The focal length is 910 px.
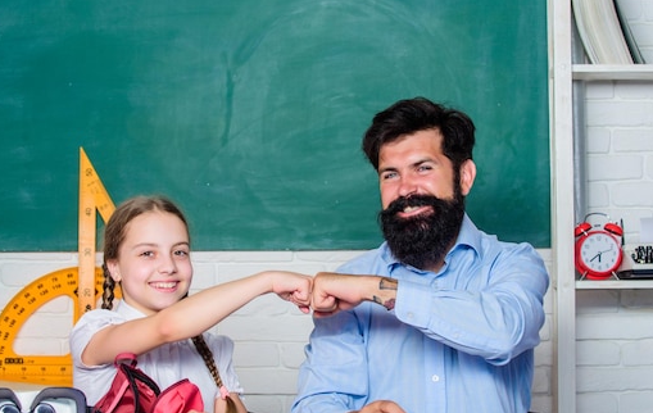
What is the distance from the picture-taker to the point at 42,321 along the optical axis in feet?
9.28

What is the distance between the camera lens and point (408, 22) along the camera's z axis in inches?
112

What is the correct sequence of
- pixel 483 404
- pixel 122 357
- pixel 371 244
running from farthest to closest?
pixel 371 244 → pixel 483 404 → pixel 122 357

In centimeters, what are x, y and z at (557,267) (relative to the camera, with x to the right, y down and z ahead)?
(68, 18, 269)

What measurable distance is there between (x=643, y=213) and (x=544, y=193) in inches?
12.4

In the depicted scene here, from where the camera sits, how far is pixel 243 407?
6.64 feet

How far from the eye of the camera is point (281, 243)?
2.81 metres

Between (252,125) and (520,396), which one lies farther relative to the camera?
(252,125)

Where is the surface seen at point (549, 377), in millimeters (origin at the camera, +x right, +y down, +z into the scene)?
(683, 524, 2807)

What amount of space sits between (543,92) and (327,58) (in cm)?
68

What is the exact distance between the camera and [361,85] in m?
2.84

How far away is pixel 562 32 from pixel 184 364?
5.04 feet

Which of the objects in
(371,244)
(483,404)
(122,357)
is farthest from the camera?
(371,244)

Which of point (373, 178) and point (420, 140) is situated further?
point (373, 178)

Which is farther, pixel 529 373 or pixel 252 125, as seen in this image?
pixel 252 125

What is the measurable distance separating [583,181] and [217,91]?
116cm

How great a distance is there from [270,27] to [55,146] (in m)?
0.77

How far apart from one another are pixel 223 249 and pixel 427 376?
101cm

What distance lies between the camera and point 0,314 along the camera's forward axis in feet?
9.28

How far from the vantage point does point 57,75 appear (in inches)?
113

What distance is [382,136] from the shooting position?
7.10ft

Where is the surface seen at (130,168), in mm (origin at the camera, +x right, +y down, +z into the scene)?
(-611, -118, 2818)

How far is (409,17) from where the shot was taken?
285 centimetres
